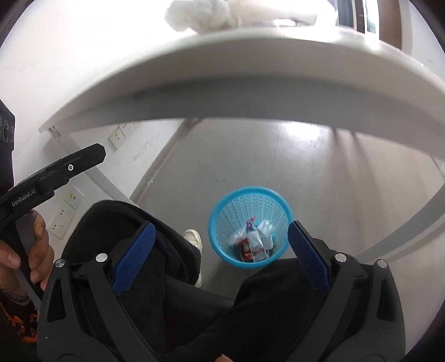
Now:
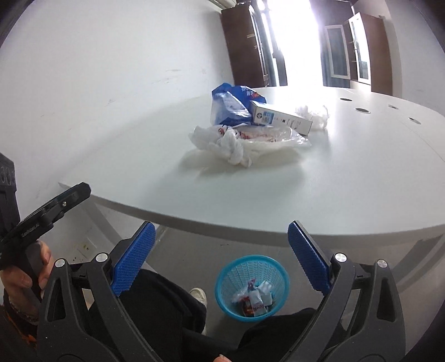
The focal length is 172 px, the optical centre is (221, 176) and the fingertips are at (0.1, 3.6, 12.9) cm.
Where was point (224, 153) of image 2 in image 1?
[205, 11]
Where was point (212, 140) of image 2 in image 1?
[191, 3]
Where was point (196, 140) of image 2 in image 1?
[172, 13]
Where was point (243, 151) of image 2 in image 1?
[230, 7]
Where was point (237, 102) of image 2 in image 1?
out of view
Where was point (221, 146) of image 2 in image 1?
[201, 4]
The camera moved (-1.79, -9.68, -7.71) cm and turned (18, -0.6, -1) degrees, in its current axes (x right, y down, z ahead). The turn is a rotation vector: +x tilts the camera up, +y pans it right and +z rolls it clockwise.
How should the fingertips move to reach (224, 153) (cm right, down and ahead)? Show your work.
In image 1: (205, 11)
Lens distortion: too large to triangulate
Depth ≈ 24.1 cm
Right of the camera = (x − centre x) × depth / focal length = (224 − 221) × 24.1 / 172 = 0.4 cm
Down from the camera = (y − centre y) × depth / focal length = (153 − 176) × 24.1 / 172 = -3.2 cm
From the fingertips = (right, down, depth) − fingertips = (0.4, -3.2, 24.1) − (0.1, 3.6, 12.9) = (0.3, -6.8, 11.2) cm
Between the fingers? no
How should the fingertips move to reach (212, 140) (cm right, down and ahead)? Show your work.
In image 1: (191, 3)
Lens distortion: too large to triangulate
Depth ≈ 25.0 cm
Right of the camera = (x − centre x) × depth / focal length = (212 − 221) × 25.0 / 172 = -1.3 cm
Down from the camera = (y − centre y) × depth / focal length = (140 − 176) × 25.0 / 172 = -5.2 cm
From the fingertips = (right, down, depth) − fingertips = (-1.3, -5.2, 25.0) − (0.1, 3.6, 12.9) = (-1.4, -8.8, 12.1) cm
Between the fingers? no
